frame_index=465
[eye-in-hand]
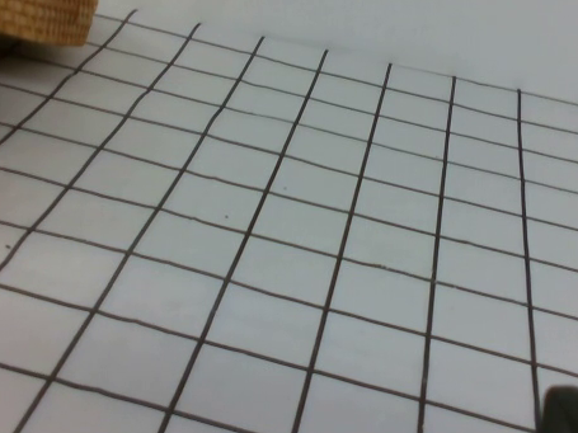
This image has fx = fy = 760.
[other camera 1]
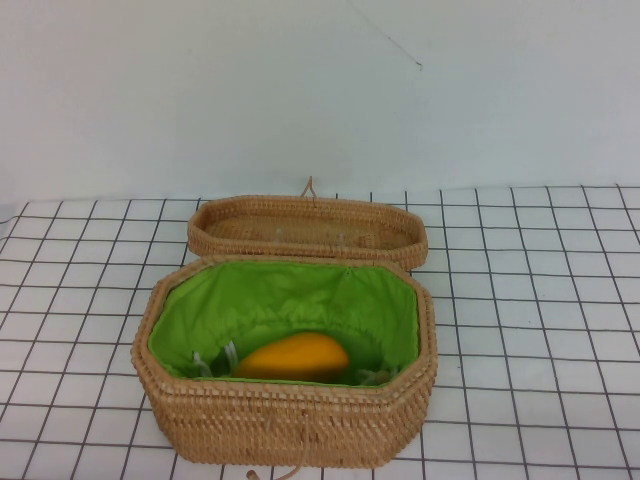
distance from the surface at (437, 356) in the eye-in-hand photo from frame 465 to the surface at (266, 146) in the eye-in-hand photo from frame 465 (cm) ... 17.7
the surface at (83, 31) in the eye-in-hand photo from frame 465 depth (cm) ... 47.2
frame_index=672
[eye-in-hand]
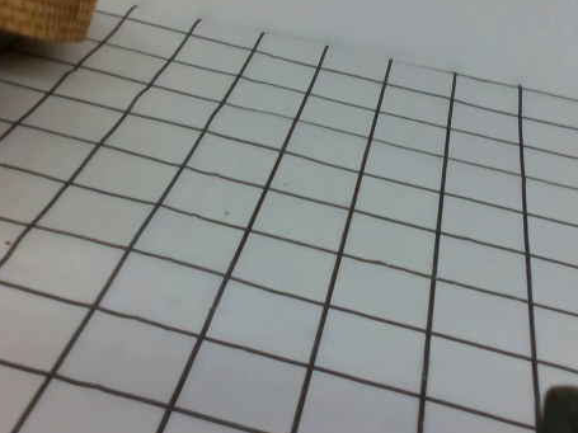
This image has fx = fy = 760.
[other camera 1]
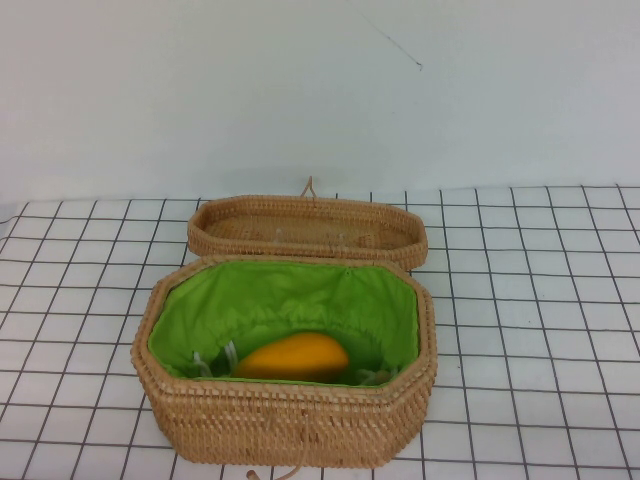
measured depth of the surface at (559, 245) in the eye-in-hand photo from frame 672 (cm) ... 43.8
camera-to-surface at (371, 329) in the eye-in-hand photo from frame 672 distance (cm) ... 36.2
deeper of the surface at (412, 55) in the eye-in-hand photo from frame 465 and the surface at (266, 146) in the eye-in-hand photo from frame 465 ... surface at (412, 55) in the eye-in-hand photo from frame 465
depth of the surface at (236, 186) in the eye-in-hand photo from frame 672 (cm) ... 43.1
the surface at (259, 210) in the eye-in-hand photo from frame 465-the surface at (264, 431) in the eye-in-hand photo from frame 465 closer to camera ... surface at (264, 431) in the eye-in-hand photo from frame 465
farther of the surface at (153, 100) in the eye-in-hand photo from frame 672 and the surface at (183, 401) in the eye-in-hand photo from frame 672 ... surface at (153, 100) in the eye-in-hand photo from frame 672
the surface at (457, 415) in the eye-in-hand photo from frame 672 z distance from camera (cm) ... 33.2
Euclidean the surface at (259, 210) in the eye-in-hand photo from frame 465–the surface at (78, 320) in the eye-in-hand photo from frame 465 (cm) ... 12.3
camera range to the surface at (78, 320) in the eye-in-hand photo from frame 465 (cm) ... 33.9
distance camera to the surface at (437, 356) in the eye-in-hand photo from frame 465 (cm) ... 35.8
